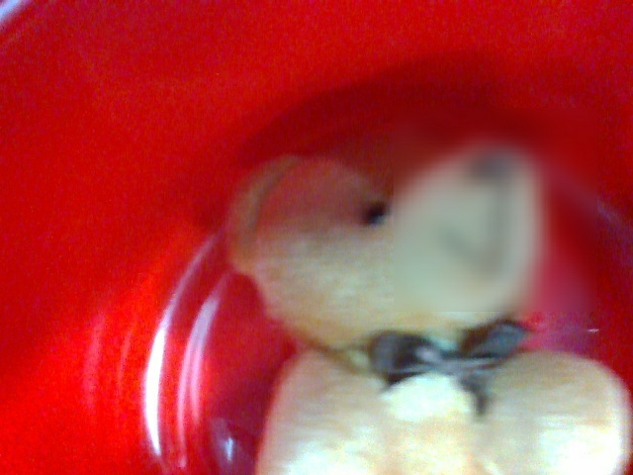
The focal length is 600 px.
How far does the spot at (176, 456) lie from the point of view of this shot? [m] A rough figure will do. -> 0.15 m
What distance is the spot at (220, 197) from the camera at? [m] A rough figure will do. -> 0.15 m
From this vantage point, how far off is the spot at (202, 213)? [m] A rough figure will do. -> 0.15 m
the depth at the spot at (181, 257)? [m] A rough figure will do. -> 0.15 m
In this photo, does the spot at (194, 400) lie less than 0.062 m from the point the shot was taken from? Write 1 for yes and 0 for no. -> 0
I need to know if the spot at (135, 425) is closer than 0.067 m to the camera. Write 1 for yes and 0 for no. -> 0
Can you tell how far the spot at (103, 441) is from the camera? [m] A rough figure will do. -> 0.15 m
